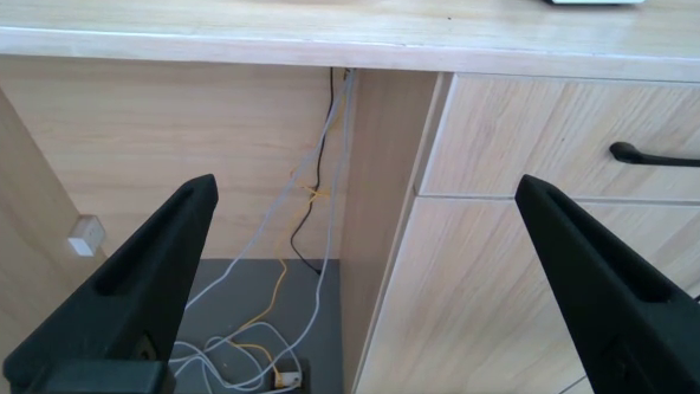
Q1. What's the camera depth reading for the spot at pixel column 675, row 107? (Unit: cm)
A1. 32.3cm

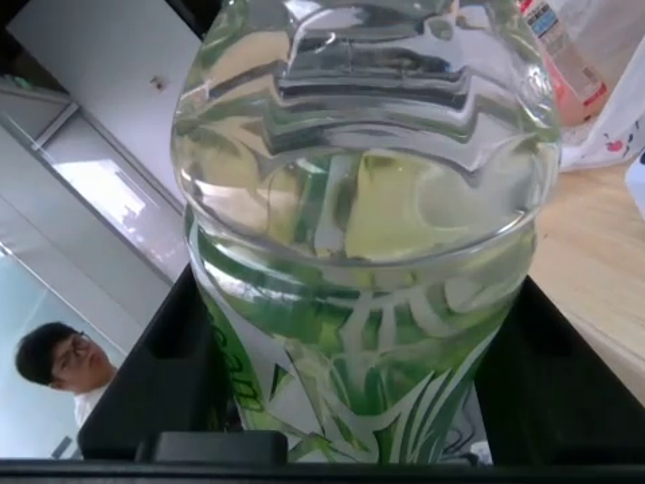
Q2. What's the camera depth reading for the spot at pixel column 77, row 215? (Unit: cm)
A2. 212.8cm

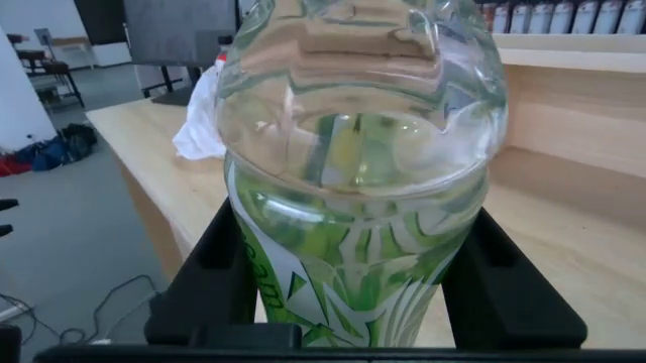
Q3. What's the camera depth reading for the spot at pixel column 553, row 66? (Unit: cm)
A3. 42.5cm

